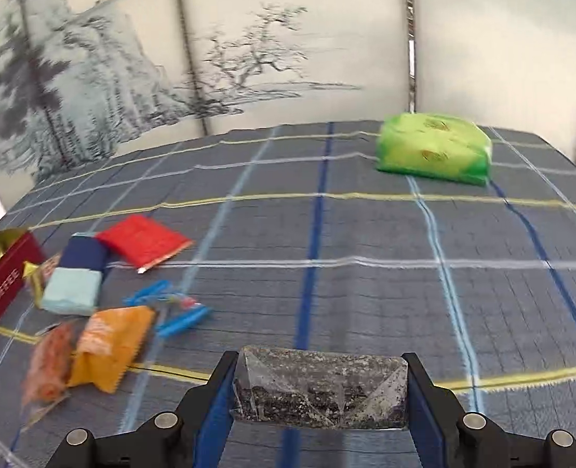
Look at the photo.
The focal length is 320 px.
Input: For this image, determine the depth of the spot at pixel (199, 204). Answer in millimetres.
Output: 368 millimetres
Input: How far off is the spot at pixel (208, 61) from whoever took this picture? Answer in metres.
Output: 0.658 metres
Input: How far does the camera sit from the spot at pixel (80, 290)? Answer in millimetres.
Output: 243 millimetres
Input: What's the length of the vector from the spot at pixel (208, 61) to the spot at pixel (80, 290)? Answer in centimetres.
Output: 61.3 centimetres
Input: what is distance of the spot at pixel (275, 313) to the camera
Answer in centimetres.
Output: 21.4 centimetres
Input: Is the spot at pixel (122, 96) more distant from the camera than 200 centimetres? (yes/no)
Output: No
